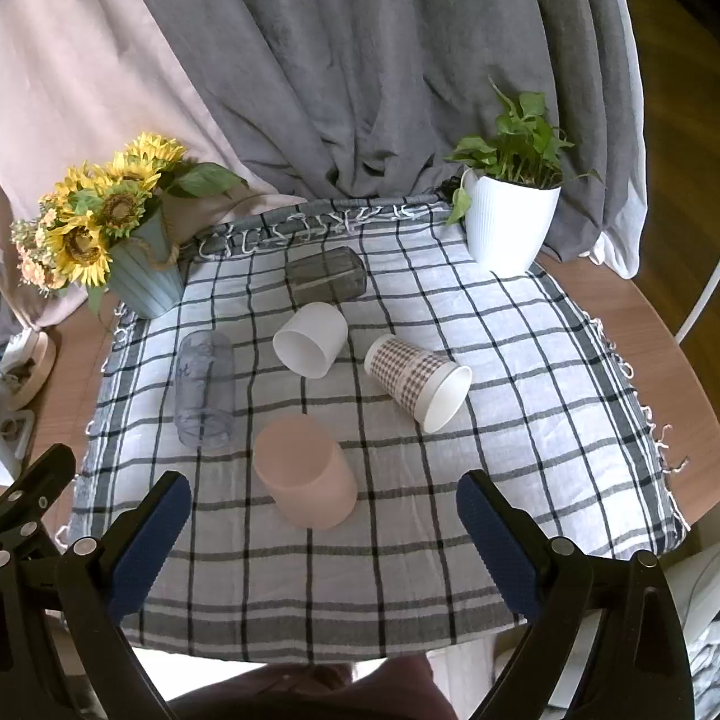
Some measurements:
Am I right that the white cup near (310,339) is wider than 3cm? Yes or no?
Yes.

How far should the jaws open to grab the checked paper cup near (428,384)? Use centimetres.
6cm.

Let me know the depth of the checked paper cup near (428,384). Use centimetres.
29cm.

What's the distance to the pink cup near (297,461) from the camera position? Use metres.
0.22m.

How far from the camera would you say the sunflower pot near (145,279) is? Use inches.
17in.

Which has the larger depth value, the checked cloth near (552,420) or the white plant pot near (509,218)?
The white plant pot.

